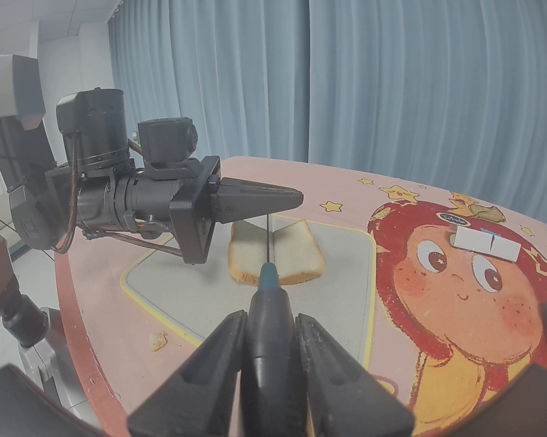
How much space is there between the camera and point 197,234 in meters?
0.11

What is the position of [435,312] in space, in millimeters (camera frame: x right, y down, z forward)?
(148, 86, 130)

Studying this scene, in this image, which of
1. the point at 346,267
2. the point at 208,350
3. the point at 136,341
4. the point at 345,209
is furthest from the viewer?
the point at 345,209

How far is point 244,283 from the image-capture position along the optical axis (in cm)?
17.6

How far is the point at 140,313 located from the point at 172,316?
0.04m

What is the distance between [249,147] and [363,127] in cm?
73.5

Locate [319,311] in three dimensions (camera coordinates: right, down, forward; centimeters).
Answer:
(3.8, 7.8, 14.6)

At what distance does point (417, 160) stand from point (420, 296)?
86.5cm

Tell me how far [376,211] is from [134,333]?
1.141 ft

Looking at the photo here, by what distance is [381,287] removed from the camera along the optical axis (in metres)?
0.16

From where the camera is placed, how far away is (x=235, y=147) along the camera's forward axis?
131.9cm

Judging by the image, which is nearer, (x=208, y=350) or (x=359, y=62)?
(x=208, y=350)

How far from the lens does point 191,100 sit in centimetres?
130.2

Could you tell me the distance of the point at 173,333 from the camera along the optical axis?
133 millimetres

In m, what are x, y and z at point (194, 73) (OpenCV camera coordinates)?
(-0.597, -1.103, 1.153)

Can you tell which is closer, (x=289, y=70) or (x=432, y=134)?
(x=432, y=134)

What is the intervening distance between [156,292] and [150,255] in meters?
0.07

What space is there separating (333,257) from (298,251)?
4.0 cm

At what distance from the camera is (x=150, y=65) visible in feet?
4.42

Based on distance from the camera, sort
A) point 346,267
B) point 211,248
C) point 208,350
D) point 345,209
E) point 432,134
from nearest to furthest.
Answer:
point 208,350
point 346,267
point 211,248
point 345,209
point 432,134

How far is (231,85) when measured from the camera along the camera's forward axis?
3.586 ft

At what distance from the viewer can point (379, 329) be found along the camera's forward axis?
0.13 metres

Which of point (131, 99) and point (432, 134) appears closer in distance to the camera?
point (432, 134)
